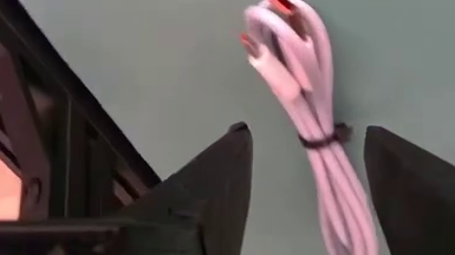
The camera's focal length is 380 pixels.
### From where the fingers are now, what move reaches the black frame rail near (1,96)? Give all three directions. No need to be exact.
0.11 m to the left, then 0.00 m up, then 0.03 m forward

